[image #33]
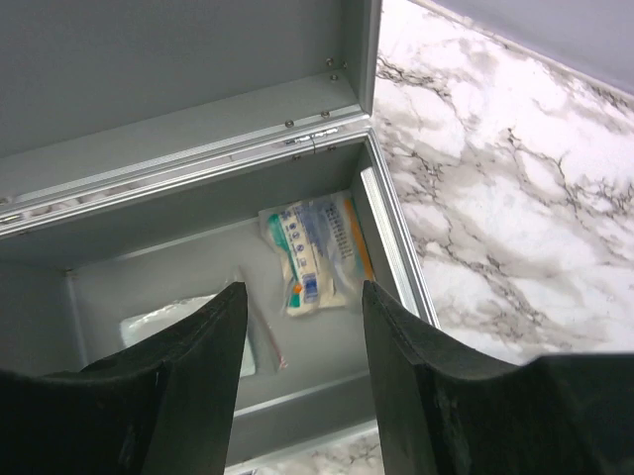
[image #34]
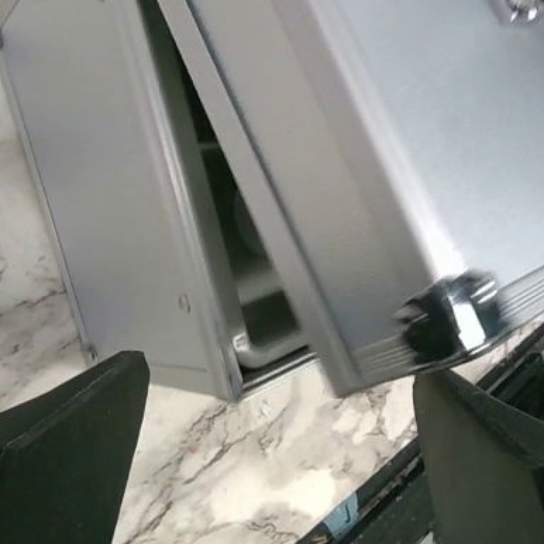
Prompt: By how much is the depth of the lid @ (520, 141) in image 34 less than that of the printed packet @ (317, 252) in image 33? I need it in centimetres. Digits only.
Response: 16.3

